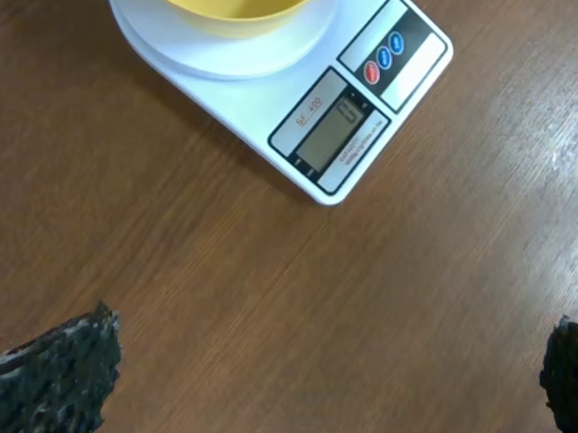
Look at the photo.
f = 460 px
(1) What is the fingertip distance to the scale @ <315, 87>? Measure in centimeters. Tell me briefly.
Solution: The scale @ <315, 87> sits 22.6 cm from the gripper's fingertips.
